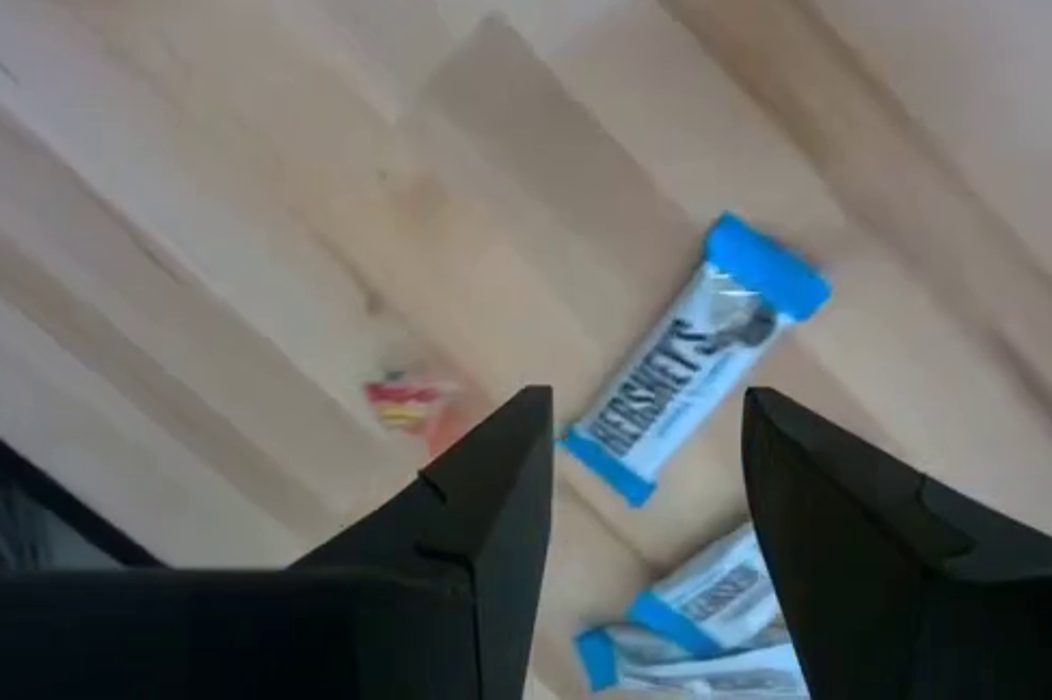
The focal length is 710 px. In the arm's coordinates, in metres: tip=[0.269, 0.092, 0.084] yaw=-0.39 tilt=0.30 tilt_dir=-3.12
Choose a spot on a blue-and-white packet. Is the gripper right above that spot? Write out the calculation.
Blue-and-white packet: at (759, 290)
Going straight down, the gripper lands at: (729, 233)
Offset right in the picture ≈ 0.009 m
Offset up in the picture ≈ -0.014 m
Picture right, in the arm's axes = (cos(yaw), sin(yaw)) = (cos(-0.39), sin(-0.39)) = (0.925, -0.380)
Picture up, in the arm's axes = (-sin(yaw), cos(yaw)) = (0.380, 0.925)
Move = offset right × picture right + offset up × picture up = 0.009 × (0.925, -0.380) + (-0.014) × (0.380, 0.925) = (0.003, -0.016) m
New position = tip + move = (0.269, 0.092) + (0.003, -0.016) = (0.272, 0.076) m
Length of the move = √(0.003² + (-0.016)²) = 0.016 m
Lined up (within 0.02 m)? 0.016 < 0.02, so yes
